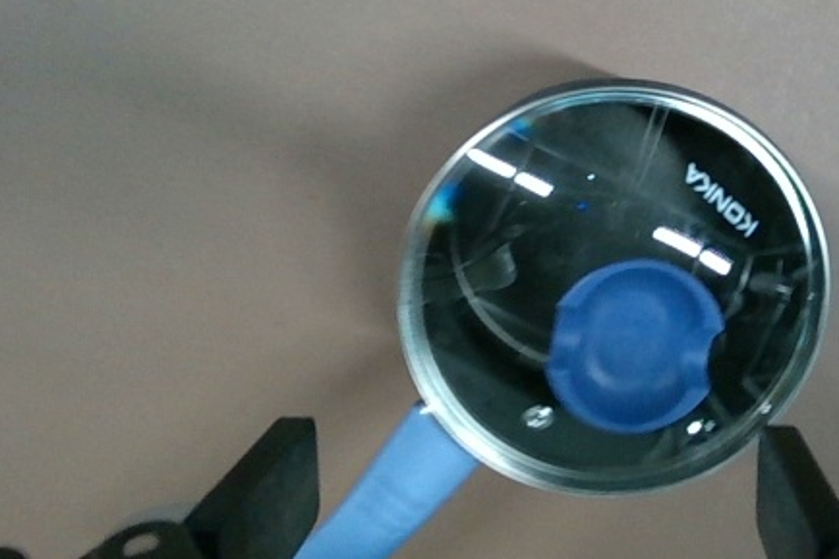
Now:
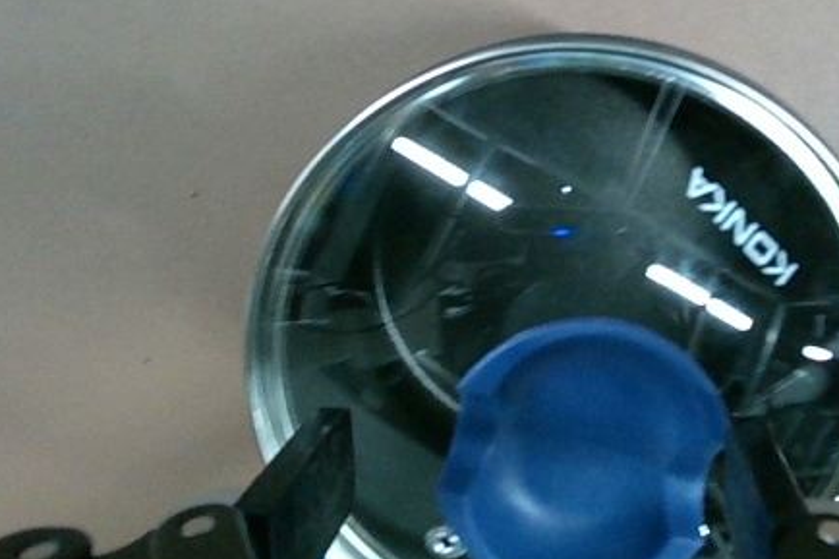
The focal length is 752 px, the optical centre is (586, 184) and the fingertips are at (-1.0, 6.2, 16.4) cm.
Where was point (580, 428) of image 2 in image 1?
[631, 325]
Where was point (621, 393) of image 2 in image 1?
[655, 303]
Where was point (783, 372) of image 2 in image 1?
[752, 294]
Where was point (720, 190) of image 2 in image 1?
[706, 177]
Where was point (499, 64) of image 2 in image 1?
[551, 104]
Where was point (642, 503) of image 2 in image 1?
[670, 369]
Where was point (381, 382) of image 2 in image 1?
[453, 314]
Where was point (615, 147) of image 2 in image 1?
[625, 146]
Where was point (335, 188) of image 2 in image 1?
[444, 190]
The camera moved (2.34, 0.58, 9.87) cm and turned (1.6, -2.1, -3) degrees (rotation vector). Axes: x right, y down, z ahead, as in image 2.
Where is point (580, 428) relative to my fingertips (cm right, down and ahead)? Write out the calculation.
In image 1: (631, 325)
Lens distortion: small
With the camera's turn undone = (631, 325) rotated by (-1.6, 2.1, 3) degrees = (651, 350)
Disparity in y = 350 - 428 = -78 px
Pixels from centre = 350 - 184 = 166 px
Depth = (focal length * move down - pixels from centre * move ahead) / disparity = (752 * 0.58 - 166 * 9.87) / (-78) = (436.16 - 1638.42) / (-78) = -1202.26 / (-78) = 15.4 cm
Right of the camera = (x - centre x) * depth / focal length = (580 - 586) * 15.4 / 752 = -0.1 cm
Down from the camera = (y - centre y) * depth / focal length = (428 - 184) * 15.4 / 752 = 5.0 cm
Offset = (right, down, depth) - fingertips = (-0.1, 5.0, 15.4) - (-1.0, 6.2, 16.4) = (0.9, -1.2, -1.0) cm
Between the fingers? maybe
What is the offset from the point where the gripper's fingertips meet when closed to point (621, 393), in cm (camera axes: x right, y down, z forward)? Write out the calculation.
In image 1: (655, 303)
Lens distortion: small
With the camera's turn undone = (655, 303) rotated by (-1.6, 2.1, 3) degrees = (676, 329)
Disparity in y = 329 - 393 = -64 px
Pixels from centre = 329 - 184 = 145 px
Depth = (focal length * move down - pixels from centre * move ahead) / disparity = (752 * 0.58 - 145 * 9.87) / (-64) = (436.16 - 1431.15) / (-64) = -994.99 / (-64) = 15.5 cm
Right of the camera = (x - centre x) * depth / focal length = (621 - 586) * 15.5 / 752 = 0.7 cm
Down from the camera = (y - centre y) * depth / focal length = (393 - 184) * 15.5 / 752 = 4.3 cm
Offset = (right, down, depth) - fingertips = (0.7, 4.3, 15.5) - (-1.0, 6.2, 16.4) = (1.7, -1.9, -0.9) cm
Between the fingers? no
